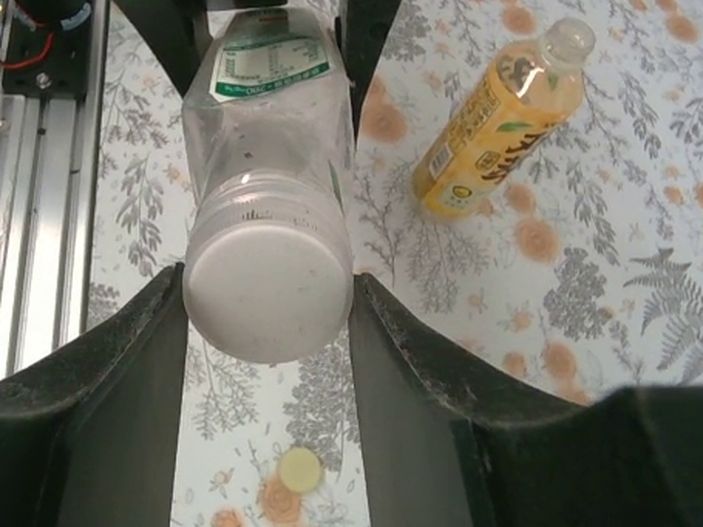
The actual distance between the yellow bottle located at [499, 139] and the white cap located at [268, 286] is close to 31.8 cm.
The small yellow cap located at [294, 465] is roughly 3.0 cm across.
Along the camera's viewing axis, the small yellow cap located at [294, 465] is 42.4 cm out.
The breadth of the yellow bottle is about 5.4 cm.
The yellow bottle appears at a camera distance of 40.8 cm.
